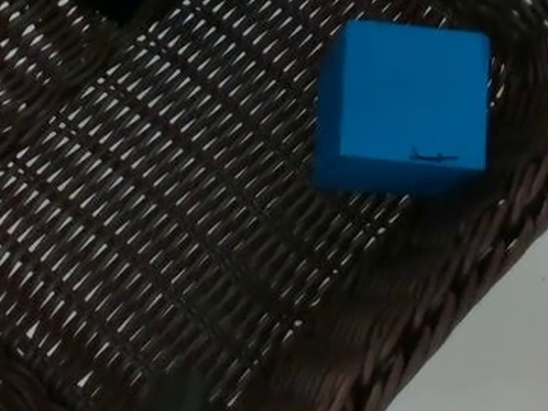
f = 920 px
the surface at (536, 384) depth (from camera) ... 42.3 centimeters
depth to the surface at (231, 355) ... 41.0 centimeters
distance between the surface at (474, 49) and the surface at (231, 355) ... 16.7 centimeters
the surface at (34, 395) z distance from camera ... 38.3 centimeters
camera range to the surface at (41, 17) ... 39.7 centimeters
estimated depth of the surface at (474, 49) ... 38.6 centimeters
